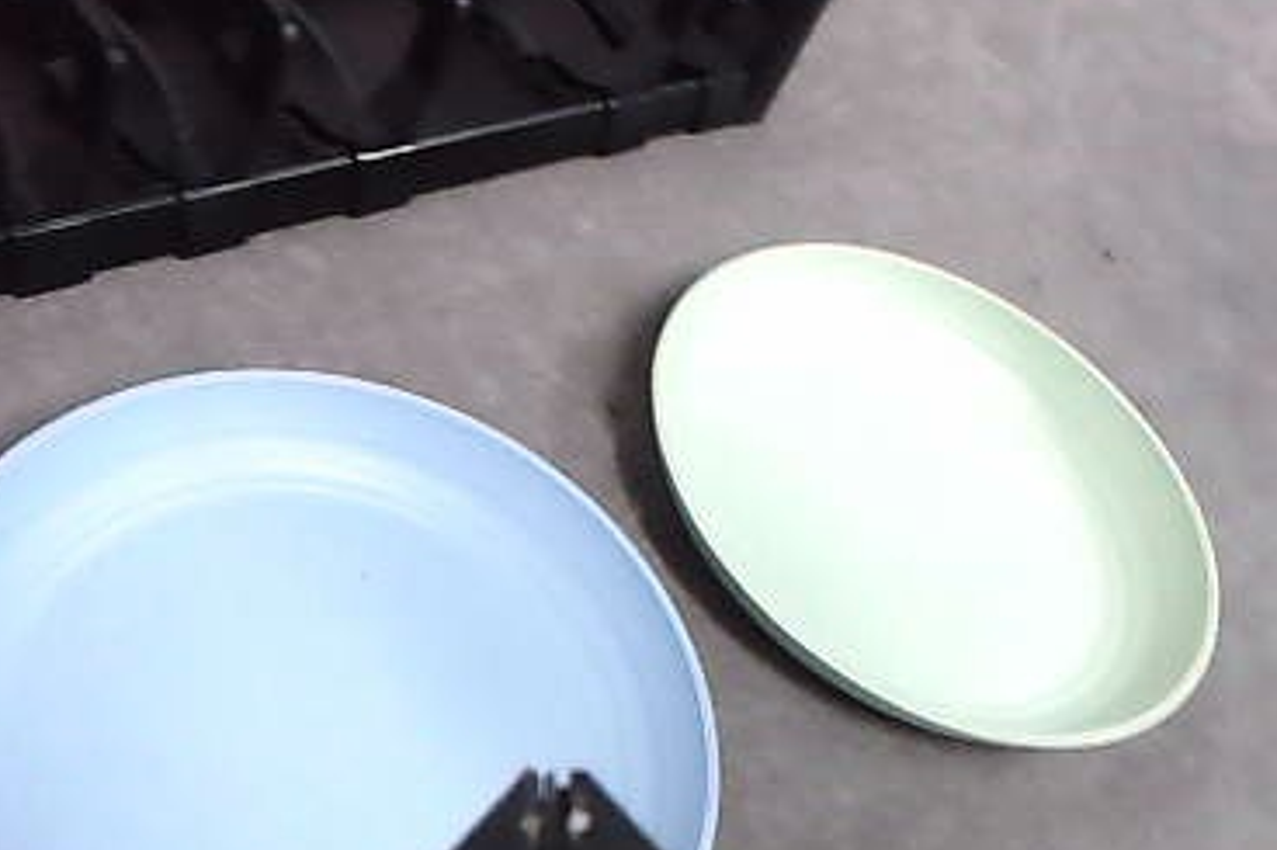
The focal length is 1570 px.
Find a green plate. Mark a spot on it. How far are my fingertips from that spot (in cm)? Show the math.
Where the fingertips would meet: pixel (552, 826), depth ≈ 13.3 cm
Green plate: pixel (928, 483), depth ≈ 53.4 cm
Forward = object depth − fingertip depth = 53.4 − 13.3 = 40.1 cm
Right of the fingertips ≈ 12.7 cm
Down from the fingertips ≈ -3.5 cm
Total distance = √(forward² + right² + down²) = √(40.1² + 12.7² + (-3.5)²) = 42.2 cm
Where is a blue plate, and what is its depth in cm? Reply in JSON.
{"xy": [289, 681], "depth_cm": 39.8}
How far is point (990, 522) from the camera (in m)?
0.534
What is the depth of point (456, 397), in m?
0.484
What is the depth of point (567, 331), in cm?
52.0
